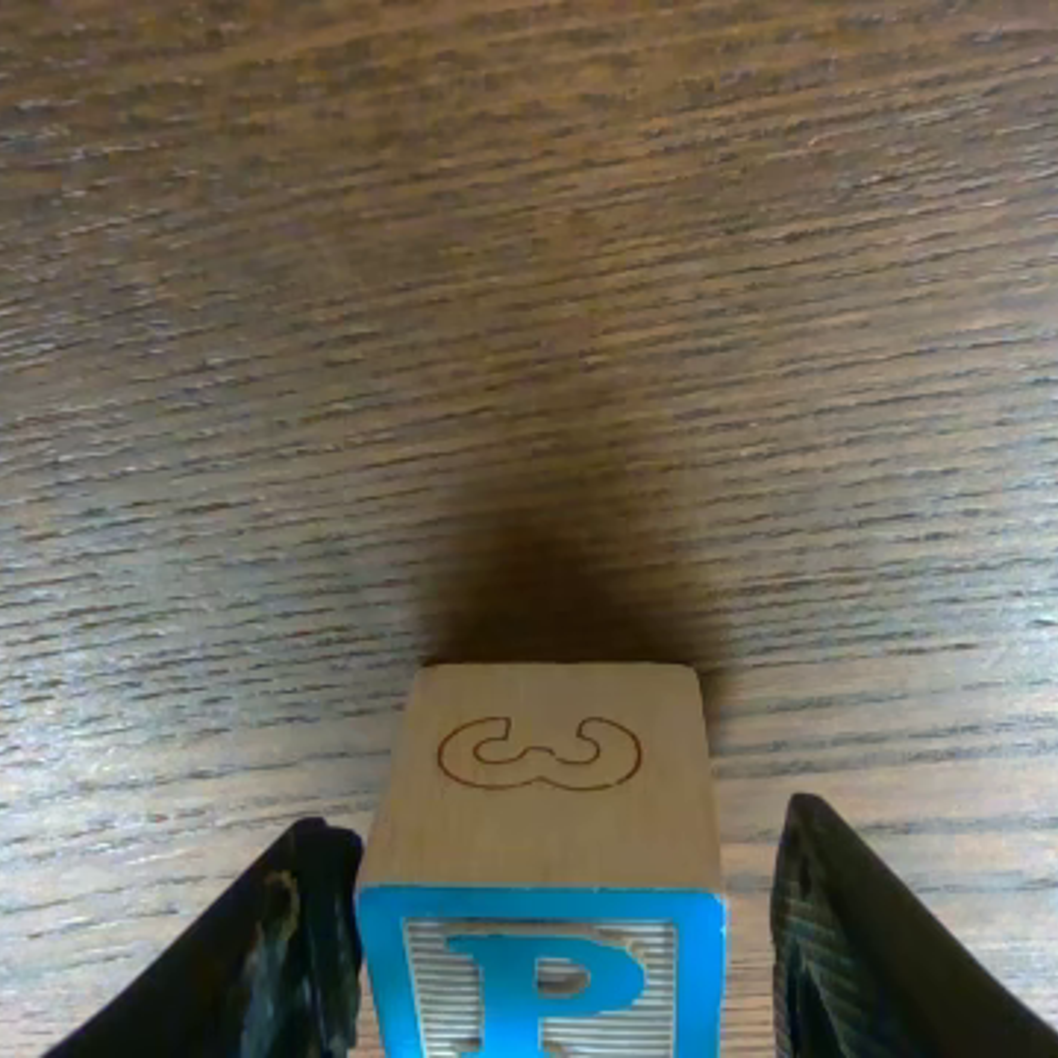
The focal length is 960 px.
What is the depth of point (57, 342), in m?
0.090
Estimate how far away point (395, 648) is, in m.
0.103
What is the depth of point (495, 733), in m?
0.090
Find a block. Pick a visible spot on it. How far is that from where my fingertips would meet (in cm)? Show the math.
Where the fingertips would meet: pixel (522, 868), depth ~ 9.5 cm
Block: pixel (542, 906), depth ~ 7.6 cm
Forward = object depth - fingertip depth = 7.6 - 9.5 = -1.9 cm
Right of the fingertips ~ 0.2 cm
Down from the fingertips ~ -0.4 cm
Straight-line distance = sqrt(forward**2 + right**2 + down**2) = sqrt((-1.9)**2 + 0.2**2 + (-0.4)**2) = 2.0 cm
